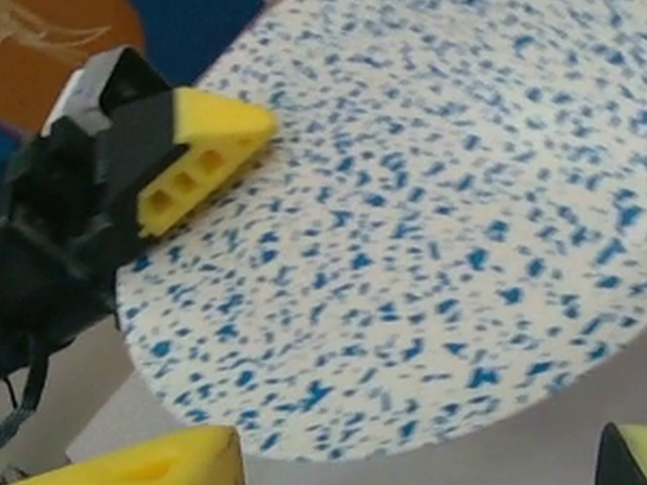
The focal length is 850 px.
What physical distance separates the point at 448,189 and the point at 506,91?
0.045 metres

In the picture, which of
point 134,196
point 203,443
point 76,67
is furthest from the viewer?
point 76,67

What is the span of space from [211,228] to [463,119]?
10.3 centimetres

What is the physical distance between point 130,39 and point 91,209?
49.9 centimetres

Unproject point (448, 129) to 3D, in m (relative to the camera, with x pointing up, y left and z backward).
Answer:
(0.040, -0.044, -0.294)

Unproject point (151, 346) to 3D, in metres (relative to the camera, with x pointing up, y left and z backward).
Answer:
(-0.034, 0.057, -0.294)

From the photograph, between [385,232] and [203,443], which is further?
[385,232]

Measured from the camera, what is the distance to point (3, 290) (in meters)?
0.342

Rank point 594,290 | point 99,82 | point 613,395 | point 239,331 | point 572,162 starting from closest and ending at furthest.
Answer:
1. point 594,290
2. point 572,162
3. point 239,331
4. point 99,82
5. point 613,395

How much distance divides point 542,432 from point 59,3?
1.766 feet

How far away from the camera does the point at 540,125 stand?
0.274m

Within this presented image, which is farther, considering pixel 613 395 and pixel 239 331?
pixel 613 395

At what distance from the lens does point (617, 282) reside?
0.220m

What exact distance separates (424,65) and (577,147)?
0.261ft

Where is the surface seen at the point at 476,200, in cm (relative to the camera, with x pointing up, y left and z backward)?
(1.4, -4.9, -26.9)

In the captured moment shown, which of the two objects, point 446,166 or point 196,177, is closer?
point 446,166

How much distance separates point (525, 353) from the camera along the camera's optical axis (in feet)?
0.725

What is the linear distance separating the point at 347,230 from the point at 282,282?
27 millimetres

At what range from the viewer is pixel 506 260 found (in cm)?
24.7

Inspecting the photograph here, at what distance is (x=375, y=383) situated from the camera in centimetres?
24.1

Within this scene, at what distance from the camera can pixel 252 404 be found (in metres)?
0.255

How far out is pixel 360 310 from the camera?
0.863 feet

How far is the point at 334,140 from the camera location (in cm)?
31.8
